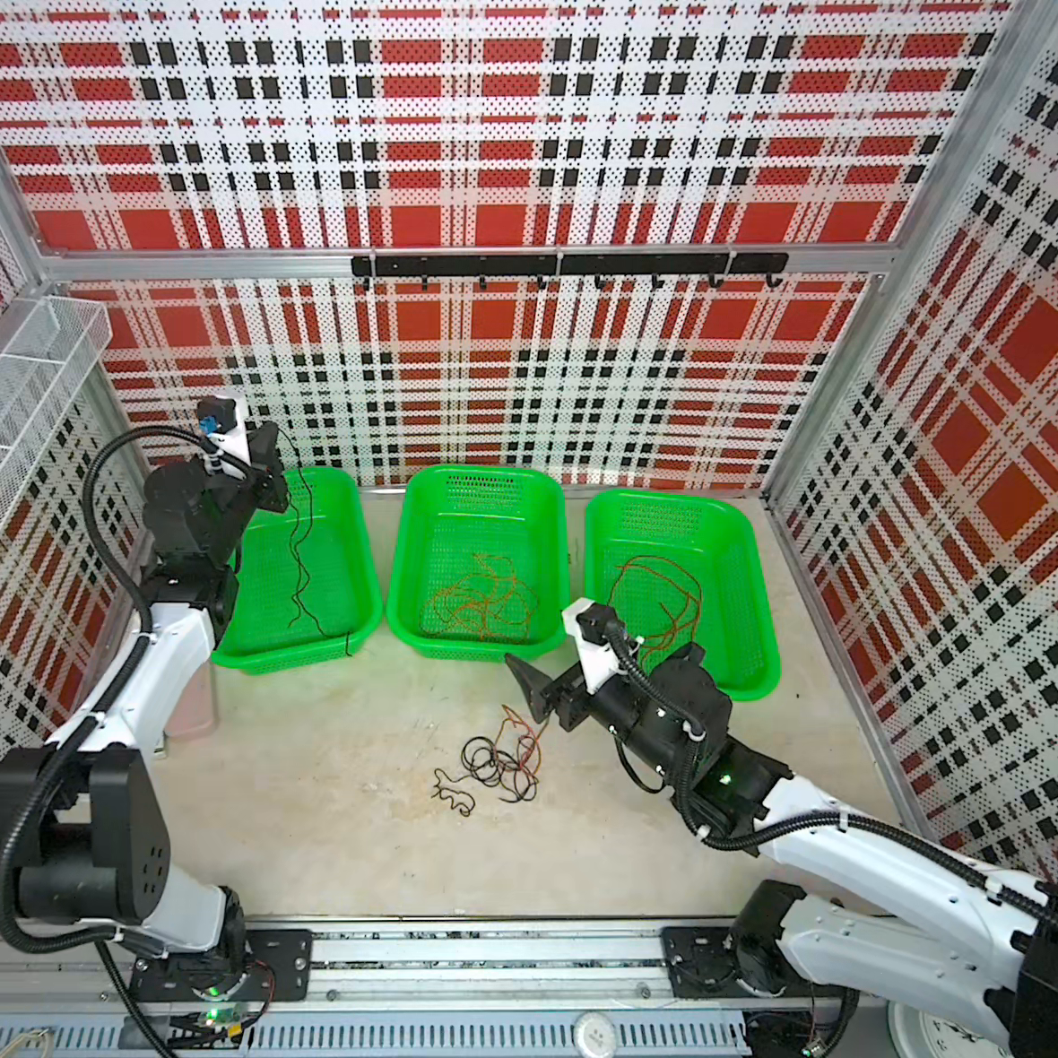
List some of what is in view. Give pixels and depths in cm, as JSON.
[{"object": "white wire mesh shelf", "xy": [8, 418], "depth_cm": 79.8}]
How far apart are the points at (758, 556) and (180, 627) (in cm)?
84.2
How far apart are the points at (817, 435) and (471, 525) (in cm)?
60.9
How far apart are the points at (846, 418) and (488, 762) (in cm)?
80.3
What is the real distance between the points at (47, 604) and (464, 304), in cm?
75.8
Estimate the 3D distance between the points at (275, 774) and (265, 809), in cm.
4.6
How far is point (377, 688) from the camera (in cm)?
98.7
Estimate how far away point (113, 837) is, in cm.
43.3
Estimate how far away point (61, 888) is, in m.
0.441
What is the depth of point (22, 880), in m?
0.442
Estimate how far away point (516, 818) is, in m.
0.857
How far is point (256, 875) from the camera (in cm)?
82.2
